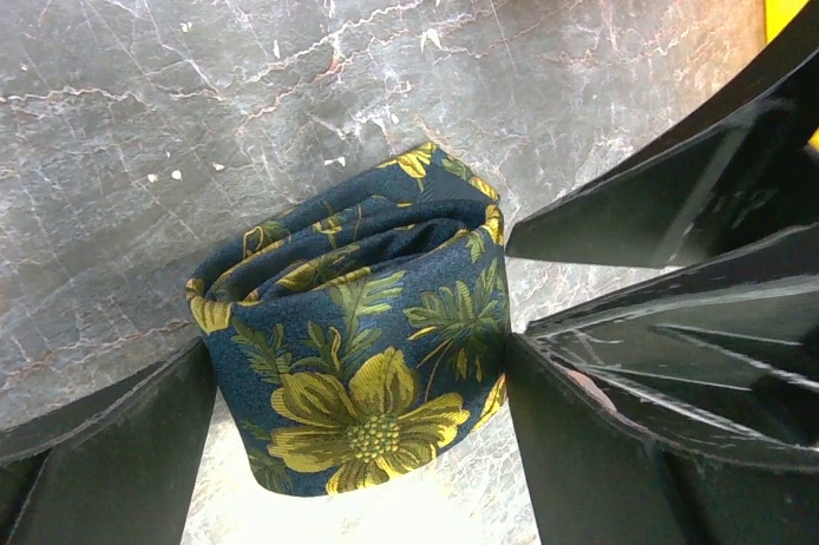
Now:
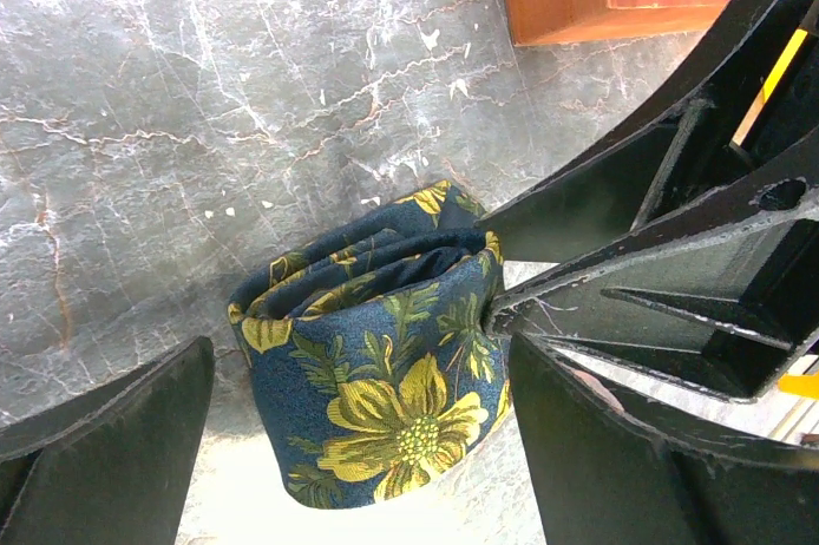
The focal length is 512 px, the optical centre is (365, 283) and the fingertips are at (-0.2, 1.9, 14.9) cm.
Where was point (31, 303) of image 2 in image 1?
out of view
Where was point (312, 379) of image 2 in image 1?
[254, 366]
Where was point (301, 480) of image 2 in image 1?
[257, 463]
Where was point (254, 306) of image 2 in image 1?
[220, 279]
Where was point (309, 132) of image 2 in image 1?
[263, 88]
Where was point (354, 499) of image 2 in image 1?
[306, 489]
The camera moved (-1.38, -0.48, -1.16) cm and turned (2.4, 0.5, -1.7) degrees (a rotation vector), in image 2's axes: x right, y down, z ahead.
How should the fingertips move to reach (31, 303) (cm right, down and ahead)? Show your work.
In image 1: out of view, so can't triangulate
Depth ≈ 13.6 cm
Right of the camera = (x - centre x) * depth / focal length = (31 - 365) * 13.6 / 512 = -8.9 cm
Down from the camera = (y - centre y) * depth / focal length = (303 - 283) * 13.6 / 512 = 0.5 cm
From the fingertips = (right, down, depth) - fingertips = (-8.9, 0.5, 13.6) - (-0.2, 1.9, 14.9) = (-8.7, -1.4, -1.3) cm
Between the fingers? no
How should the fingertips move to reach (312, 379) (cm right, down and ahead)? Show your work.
In image 1: (254, 366)
Lens distortion: small
Corrected for the turn = (254, 366) rotated by (-2.4, -0.5, 1.7) degrees = (246, 385)
Shift in x = 246 - 312 = -66 px
Pixels from centre = 246 - 365 = -119 px
Depth = (focal length * move right - pixels from centre * move ahead) / shift = (512 * (-1.38) - (-119) * (-1.16)) / (-66) = (-706.56 - 138.04) / (-66) = -844.6 / (-66) = 12.8 cm
Right of the camera = (x - centre x) * depth / focal length = (312 - 365) * 12.8 / 512 = -1.3 cm
Down from the camera = (y - centre y) * depth / focal length = (379 - 283) * 12.8 / 512 = 2.4 cm
From the fingertips = (right, down, depth) - fingertips = (-1.3, 2.4, 12.8) - (-0.2, 1.9, 14.9) = (-1.1, 0.5, -2.1) cm
Between the fingers? maybe
